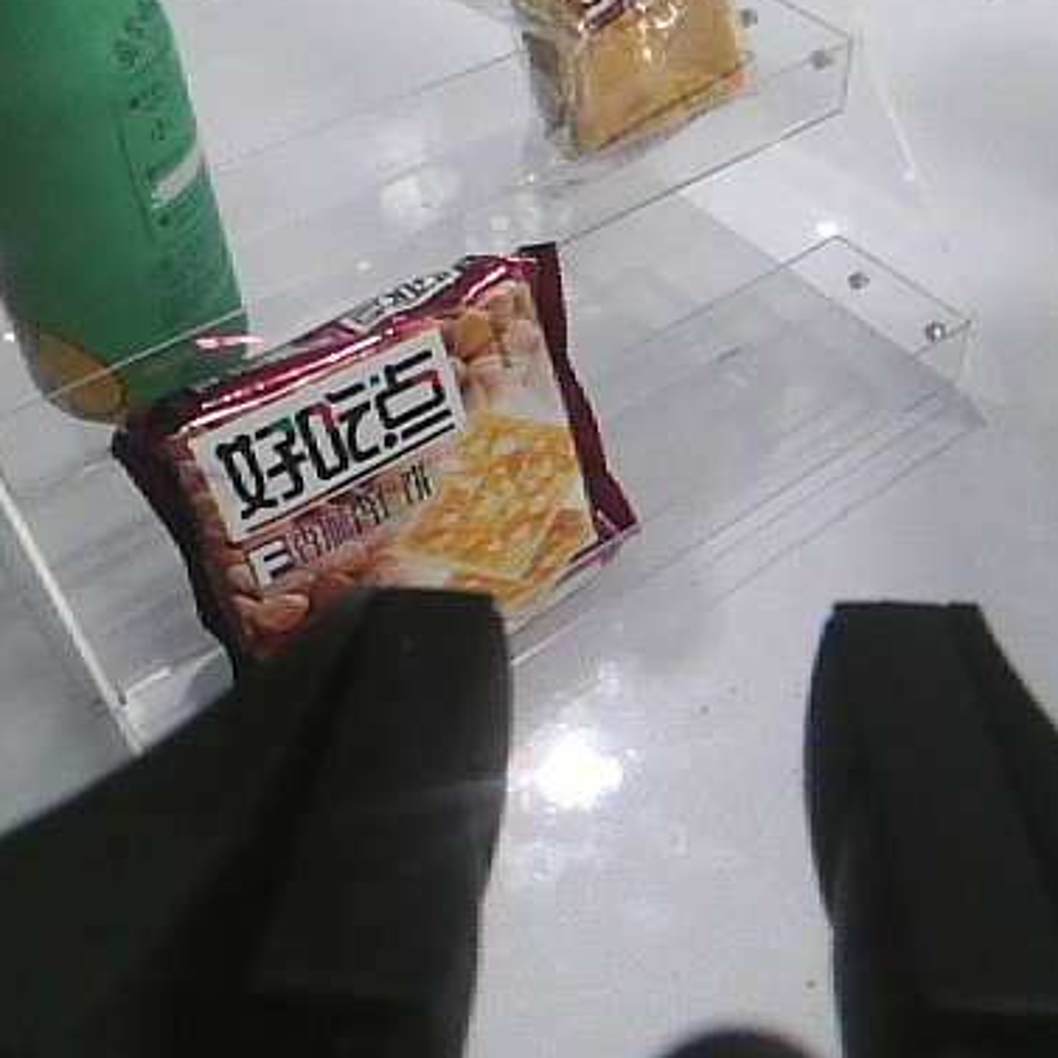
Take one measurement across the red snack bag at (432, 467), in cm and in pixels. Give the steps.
True size ≈ 13.6 cm
Endpoints: (192, 582), (582, 396)
Size in the image = √((582 - 192)² + (582 - 396)²) = 432 px
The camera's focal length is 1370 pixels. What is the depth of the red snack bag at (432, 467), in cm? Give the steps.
Depth = focal length · true size / size in the image = 1370 · 13.6 / 432 = 43.1 cm
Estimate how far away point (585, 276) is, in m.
0.633
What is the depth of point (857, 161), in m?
0.701
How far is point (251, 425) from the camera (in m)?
0.387
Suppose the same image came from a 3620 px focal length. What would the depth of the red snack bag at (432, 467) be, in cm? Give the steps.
Depth = focal length · true size / size in the image = 3620 · 13.6 / 432 = 114.0 cm
